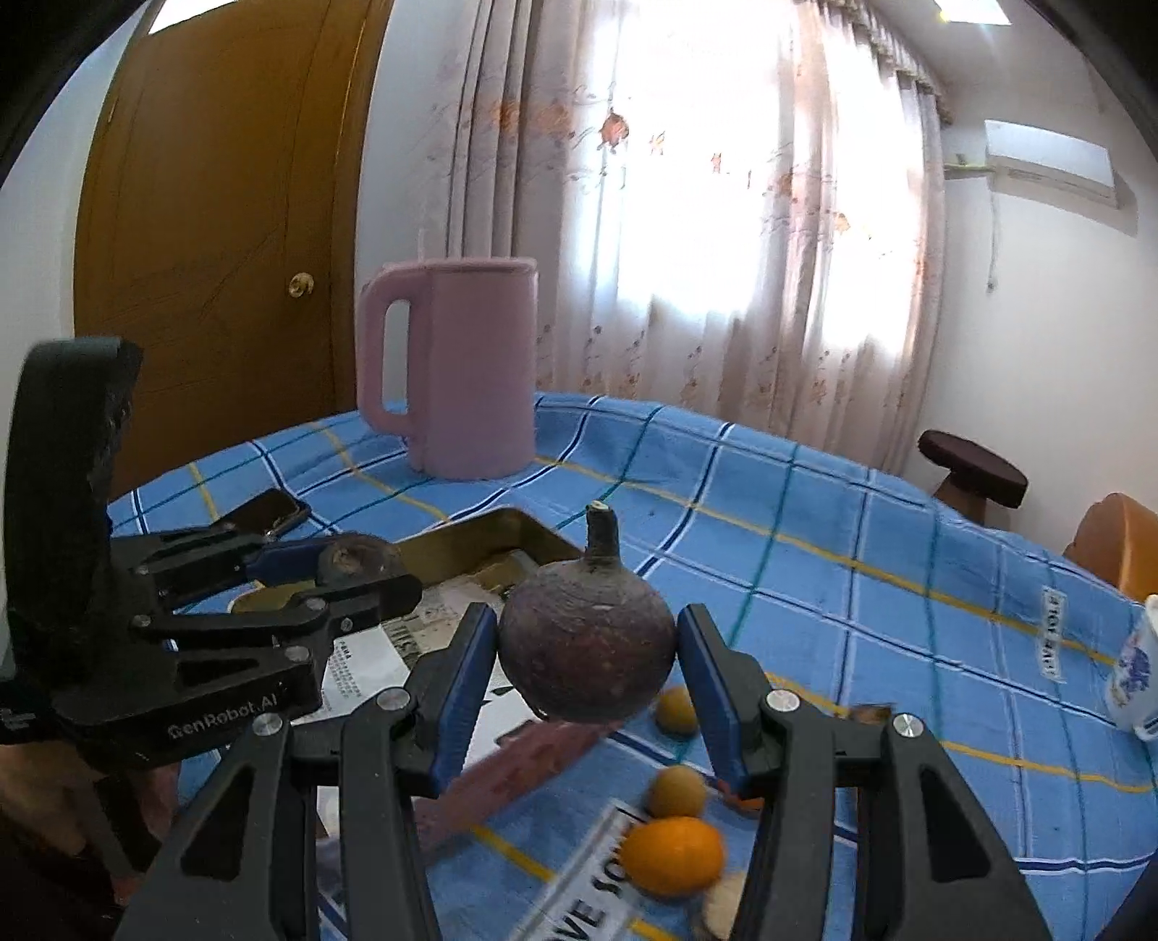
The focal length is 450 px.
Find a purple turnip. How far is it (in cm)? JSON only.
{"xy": [585, 632], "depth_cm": 10.3}
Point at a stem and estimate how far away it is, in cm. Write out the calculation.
Pixel: (601, 550)
Opposite edges: (602, 502), (602, 563)
Span in pixels = 563 − 502 = 61 px
Real span ≈ 1.7 cm
Depth = focal length × real span / span in pixels = 450 × 1.7 / 61 = 12.5 cm
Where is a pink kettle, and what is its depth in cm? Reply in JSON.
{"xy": [468, 420], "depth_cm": 40.7}
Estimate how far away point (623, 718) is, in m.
0.110
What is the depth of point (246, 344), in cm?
75.8
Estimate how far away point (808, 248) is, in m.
1.195
